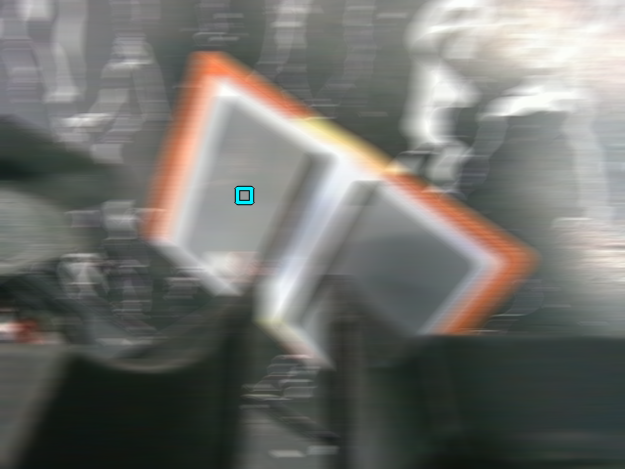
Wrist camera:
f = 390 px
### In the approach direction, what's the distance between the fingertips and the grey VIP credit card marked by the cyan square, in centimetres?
4.2 centimetres.

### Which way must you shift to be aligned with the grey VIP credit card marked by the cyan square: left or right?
Left.

